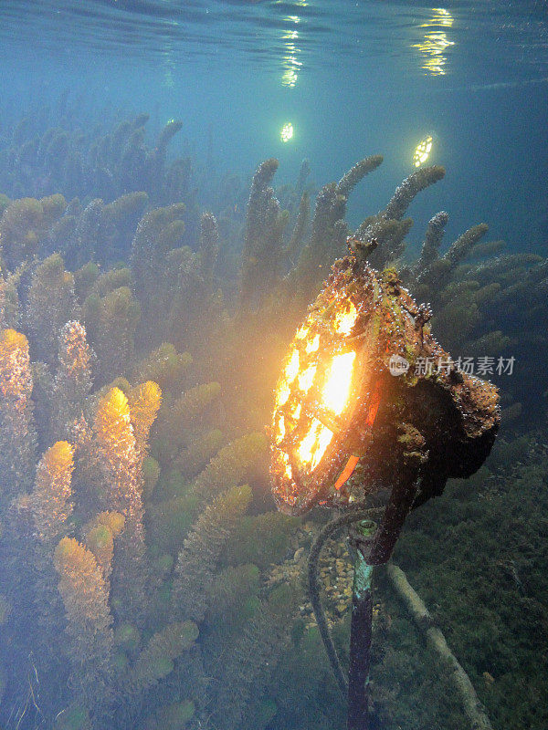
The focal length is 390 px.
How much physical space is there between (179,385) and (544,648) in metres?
3.49

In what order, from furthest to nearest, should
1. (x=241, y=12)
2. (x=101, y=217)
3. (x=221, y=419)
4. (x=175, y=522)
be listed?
(x=241, y=12) → (x=101, y=217) → (x=221, y=419) → (x=175, y=522)

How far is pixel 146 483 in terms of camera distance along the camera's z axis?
10.1ft

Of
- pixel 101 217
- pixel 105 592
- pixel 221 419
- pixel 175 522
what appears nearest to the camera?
pixel 105 592

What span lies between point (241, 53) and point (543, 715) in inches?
1009

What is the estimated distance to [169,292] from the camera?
5.52 metres

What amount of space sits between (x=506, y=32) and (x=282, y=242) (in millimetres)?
14784

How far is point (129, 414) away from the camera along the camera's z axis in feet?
8.55

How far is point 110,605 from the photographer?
2.75 meters

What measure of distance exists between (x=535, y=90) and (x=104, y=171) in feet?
102

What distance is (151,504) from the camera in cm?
314

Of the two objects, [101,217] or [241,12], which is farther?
[241,12]

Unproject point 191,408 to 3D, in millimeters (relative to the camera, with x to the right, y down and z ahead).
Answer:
(-768, 403, 3611)

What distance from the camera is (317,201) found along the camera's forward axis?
5.12 m

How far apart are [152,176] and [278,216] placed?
6.49 m

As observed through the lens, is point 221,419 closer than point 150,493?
No

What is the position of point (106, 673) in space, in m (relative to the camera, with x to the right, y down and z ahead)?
(-1.07, 1.98, 2.49)

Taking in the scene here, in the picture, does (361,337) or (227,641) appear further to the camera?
(227,641)

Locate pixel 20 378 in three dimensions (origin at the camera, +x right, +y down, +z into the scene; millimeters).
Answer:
(-1964, 103, 3014)

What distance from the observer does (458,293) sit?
16.3 ft

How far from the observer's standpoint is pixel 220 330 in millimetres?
4801

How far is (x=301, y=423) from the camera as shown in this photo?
1.08 m

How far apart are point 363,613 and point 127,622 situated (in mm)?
1983
